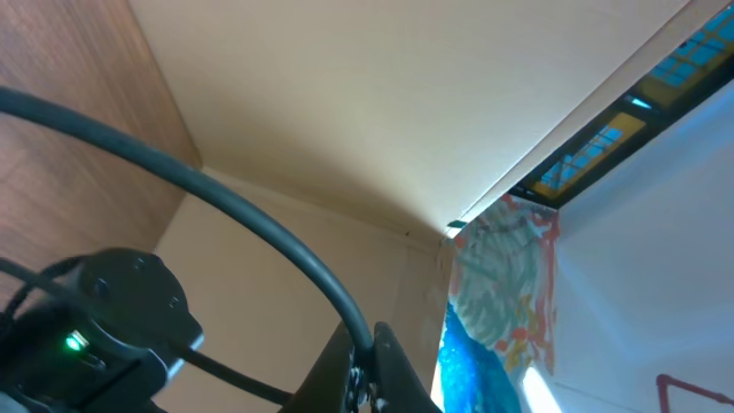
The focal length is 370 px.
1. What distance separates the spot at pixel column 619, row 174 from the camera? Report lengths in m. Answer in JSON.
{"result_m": 2.67}
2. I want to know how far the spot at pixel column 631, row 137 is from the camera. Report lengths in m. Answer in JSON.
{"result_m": 2.53}
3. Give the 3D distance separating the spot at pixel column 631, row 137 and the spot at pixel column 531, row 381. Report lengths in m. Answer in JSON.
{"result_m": 1.79}
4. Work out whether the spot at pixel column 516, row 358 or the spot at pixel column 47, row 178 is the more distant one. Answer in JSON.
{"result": "spot at pixel column 516, row 358"}
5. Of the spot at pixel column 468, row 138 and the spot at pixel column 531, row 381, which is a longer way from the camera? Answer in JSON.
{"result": "spot at pixel column 531, row 381"}
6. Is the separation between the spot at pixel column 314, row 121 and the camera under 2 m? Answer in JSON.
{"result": true}
